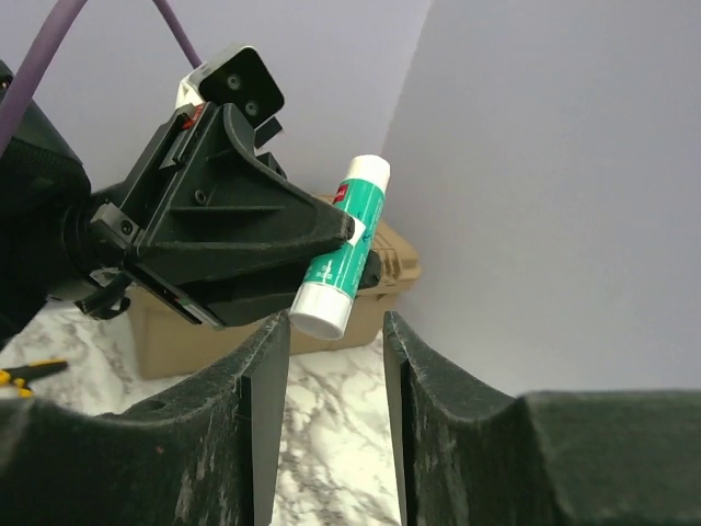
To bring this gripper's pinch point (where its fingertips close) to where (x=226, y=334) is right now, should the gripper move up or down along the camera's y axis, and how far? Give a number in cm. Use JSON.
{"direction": "down", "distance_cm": 7.7}

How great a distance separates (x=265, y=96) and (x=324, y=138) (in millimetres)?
559

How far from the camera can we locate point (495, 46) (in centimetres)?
67.8

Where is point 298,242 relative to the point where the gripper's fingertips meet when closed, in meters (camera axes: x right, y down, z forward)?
(-0.013, -0.028, 0.001)

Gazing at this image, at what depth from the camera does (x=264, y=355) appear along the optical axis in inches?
4.12

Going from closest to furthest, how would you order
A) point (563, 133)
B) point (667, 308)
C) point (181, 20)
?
point (667, 308) → point (181, 20) → point (563, 133)

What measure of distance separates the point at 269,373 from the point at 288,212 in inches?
2.88

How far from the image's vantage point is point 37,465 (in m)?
0.036

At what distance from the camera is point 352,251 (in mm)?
150

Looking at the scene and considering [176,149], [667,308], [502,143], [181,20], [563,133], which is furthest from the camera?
[502,143]

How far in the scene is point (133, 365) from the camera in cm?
60.8

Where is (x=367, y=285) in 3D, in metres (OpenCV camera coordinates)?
(0.005, 0.007, 0.164)

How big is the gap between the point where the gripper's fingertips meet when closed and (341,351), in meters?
0.651

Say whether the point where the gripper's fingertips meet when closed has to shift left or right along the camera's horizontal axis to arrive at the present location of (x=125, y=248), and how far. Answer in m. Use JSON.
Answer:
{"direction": "left", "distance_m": 0.085}

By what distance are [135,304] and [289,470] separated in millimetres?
302

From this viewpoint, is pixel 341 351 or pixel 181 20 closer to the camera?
pixel 181 20

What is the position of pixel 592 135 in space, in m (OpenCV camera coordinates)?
(0.326, -0.179, 0.581)

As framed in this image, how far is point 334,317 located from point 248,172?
8.6 centimetres

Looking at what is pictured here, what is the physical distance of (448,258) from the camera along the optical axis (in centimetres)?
78.8

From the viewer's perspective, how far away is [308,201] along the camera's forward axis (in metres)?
0.162

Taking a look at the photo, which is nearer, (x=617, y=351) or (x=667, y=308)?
(x=667, y=308)

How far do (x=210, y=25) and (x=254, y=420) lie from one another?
2.099ft

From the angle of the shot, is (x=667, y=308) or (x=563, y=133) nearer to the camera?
(x=667, y=308)

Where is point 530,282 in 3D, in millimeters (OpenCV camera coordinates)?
(276, 25, 668)

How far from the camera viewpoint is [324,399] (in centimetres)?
67.5

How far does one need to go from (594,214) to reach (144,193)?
584 millimetres

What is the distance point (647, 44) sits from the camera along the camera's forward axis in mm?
521
